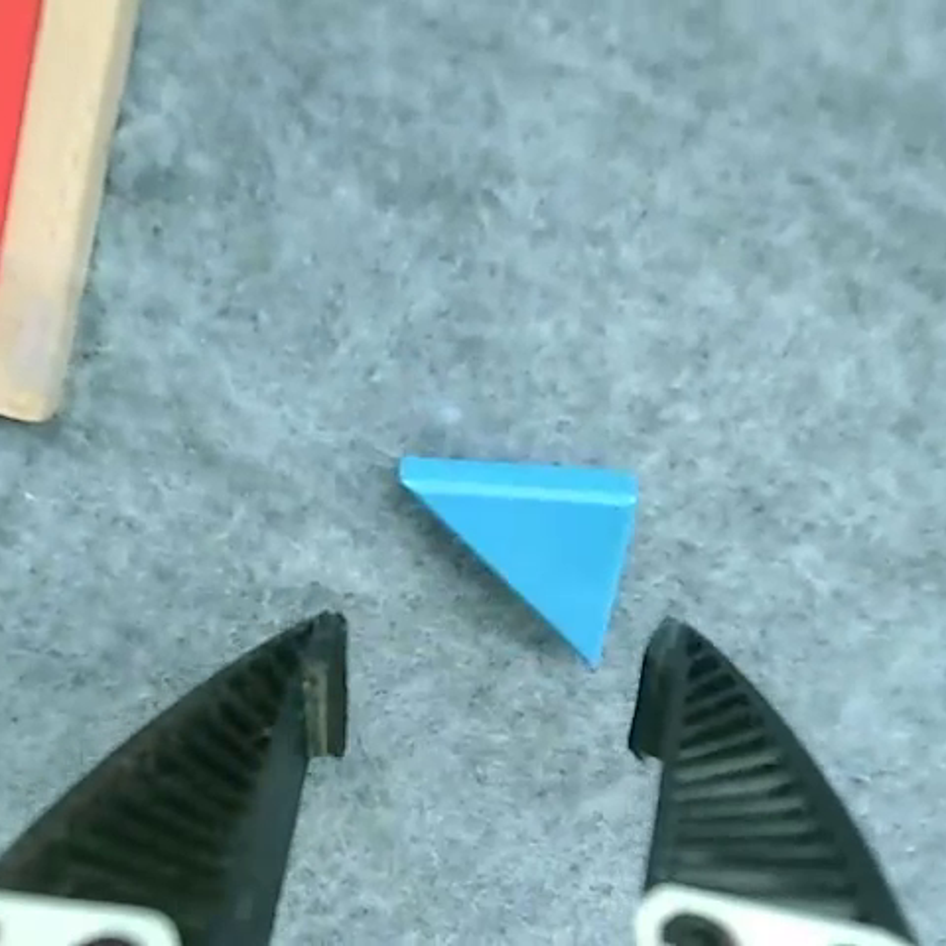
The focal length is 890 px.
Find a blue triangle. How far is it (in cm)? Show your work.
Pixel: (550, 527)
Edge pixels: (492, 569), (588, 468)
Apparent size = √((588 − 492)² + (569 − 468)²) = 139 px
Physical size ≈ 2.2 cm
Depth = focal length × physical size ÷ apparent size = 890 × 2.2 ÷ 139 = 14.1 cm
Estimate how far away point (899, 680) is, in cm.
15.4
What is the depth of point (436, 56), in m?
0.124
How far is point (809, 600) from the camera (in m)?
0.149
